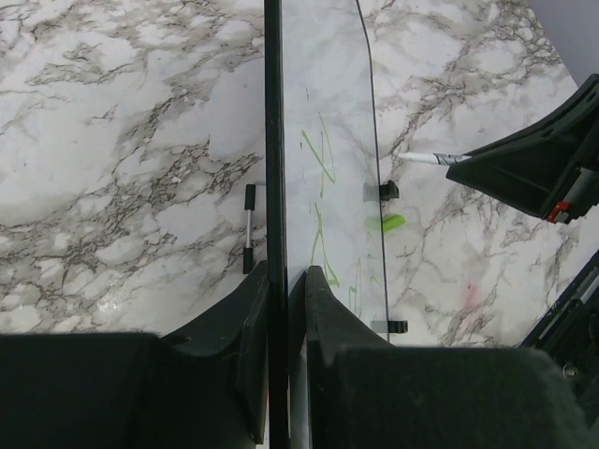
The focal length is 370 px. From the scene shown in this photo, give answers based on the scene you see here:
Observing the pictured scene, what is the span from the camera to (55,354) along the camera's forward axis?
0.034 metres

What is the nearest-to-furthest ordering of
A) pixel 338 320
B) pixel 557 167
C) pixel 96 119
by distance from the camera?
1. pixel 338 320
2. pixel 557 167
3. pixel 96 119

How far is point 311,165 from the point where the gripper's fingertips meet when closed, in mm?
52

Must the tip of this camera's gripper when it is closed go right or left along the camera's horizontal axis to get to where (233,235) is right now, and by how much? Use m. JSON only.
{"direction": "left", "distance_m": 0.062}

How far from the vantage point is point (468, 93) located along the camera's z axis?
20.39 inches

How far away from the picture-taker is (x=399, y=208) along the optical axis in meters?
0.443

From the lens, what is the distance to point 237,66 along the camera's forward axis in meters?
0.399

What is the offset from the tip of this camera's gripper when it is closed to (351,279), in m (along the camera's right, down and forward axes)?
(0.037, 0.013, 0.081)

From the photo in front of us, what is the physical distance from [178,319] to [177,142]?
0.562 feet

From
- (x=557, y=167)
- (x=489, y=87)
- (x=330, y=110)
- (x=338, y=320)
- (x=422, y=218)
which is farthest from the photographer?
(x=489, y=87)

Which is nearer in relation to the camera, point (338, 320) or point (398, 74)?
point (338, 320)

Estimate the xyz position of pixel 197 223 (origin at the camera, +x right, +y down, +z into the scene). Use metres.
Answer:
(-0.102, -0.006, 0.356)

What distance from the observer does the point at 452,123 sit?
1.629ft

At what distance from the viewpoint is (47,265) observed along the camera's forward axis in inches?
12.13

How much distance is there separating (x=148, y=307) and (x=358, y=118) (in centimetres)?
25.0

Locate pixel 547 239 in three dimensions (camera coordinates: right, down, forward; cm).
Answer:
(35.4, 1.6, 52.4)

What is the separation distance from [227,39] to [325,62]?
0.241 meters

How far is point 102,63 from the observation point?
351 millimetres

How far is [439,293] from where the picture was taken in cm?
44.3

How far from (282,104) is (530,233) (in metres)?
0.506

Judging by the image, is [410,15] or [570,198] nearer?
[570,198]

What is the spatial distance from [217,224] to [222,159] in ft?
0.224

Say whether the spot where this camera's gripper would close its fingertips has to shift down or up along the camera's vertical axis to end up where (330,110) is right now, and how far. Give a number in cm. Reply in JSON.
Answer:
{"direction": "up", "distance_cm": 8.7}

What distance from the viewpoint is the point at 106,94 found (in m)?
0.347

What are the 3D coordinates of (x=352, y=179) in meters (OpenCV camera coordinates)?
(0.036, -0.036, 0.262)

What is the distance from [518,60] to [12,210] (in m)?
0.686

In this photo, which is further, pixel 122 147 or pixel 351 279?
pixel 122 147
